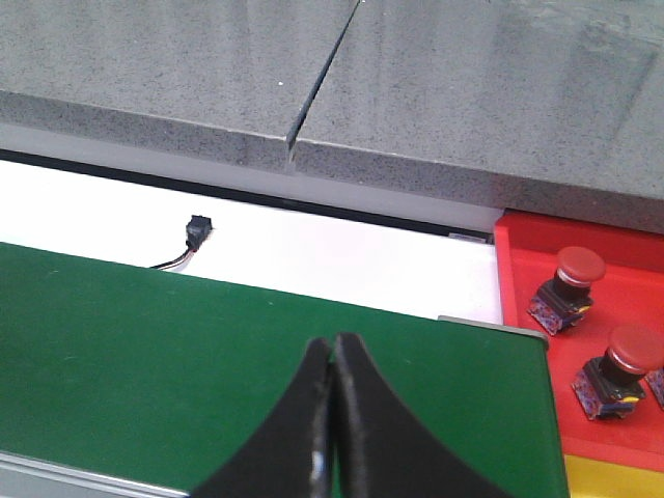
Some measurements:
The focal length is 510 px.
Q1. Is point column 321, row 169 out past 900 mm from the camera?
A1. Nope.

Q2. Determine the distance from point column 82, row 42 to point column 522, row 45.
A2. 566 mm.

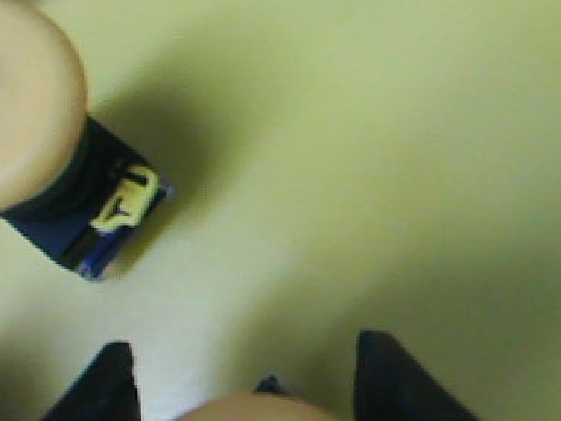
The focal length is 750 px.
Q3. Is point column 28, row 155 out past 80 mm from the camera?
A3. Yep.

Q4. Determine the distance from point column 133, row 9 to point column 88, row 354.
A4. 93 mm.

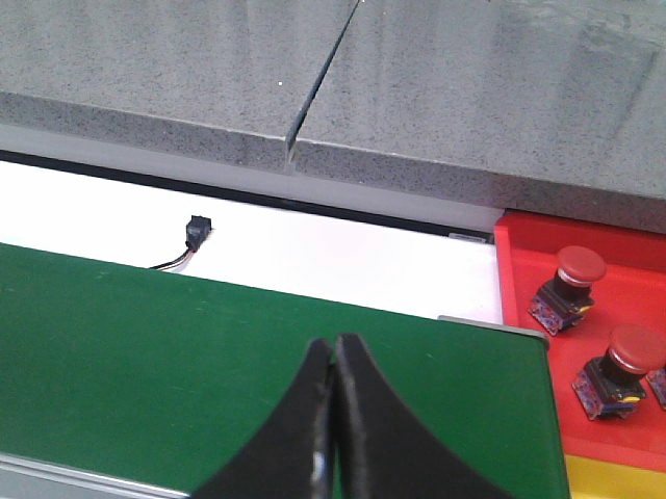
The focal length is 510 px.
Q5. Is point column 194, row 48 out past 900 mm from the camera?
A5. Nope.

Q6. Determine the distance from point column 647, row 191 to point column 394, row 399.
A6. 473 mm.

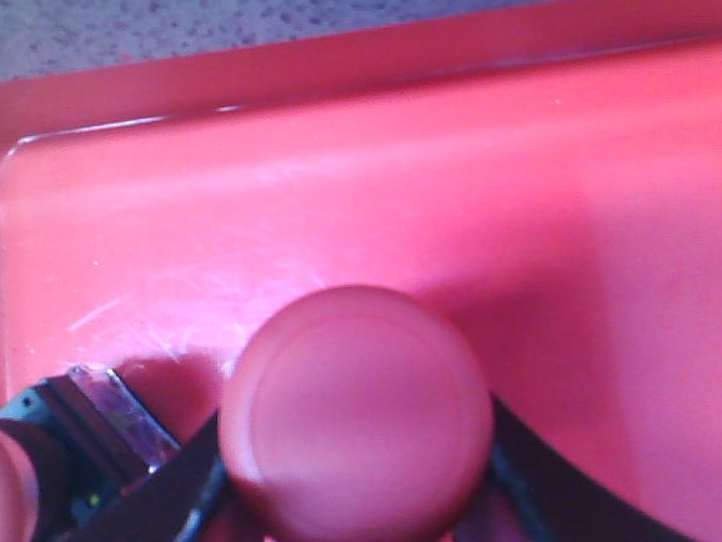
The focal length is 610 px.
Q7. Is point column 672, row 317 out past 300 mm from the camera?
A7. Nope.

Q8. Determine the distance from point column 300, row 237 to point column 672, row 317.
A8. 104 mm.

